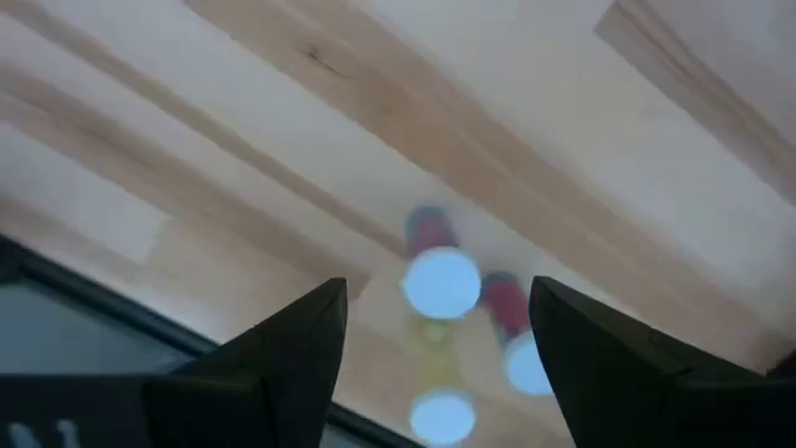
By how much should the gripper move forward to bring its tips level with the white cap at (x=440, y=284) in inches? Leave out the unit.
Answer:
1.2
